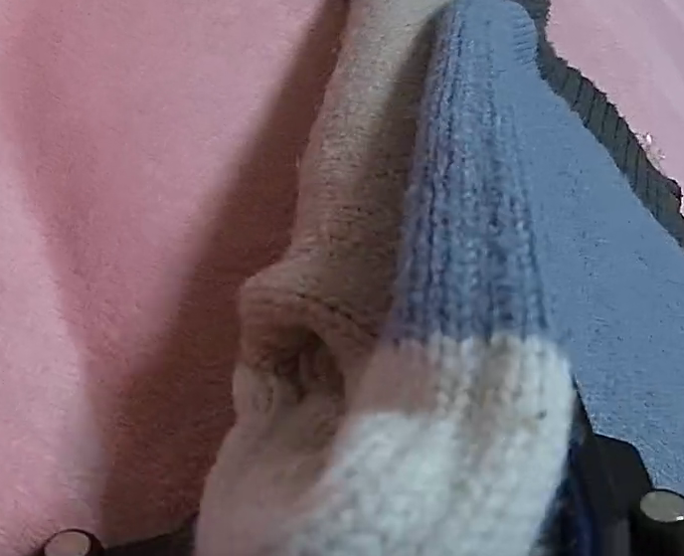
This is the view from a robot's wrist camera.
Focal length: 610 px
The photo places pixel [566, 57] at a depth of 12.3 inches.
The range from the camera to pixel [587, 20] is 15.1 inches.
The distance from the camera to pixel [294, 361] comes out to 3.7 inches.
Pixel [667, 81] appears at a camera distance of 18.7 inches.
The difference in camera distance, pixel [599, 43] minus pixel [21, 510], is 11.6 inches.
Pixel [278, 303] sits 3.7 inches from the camera.
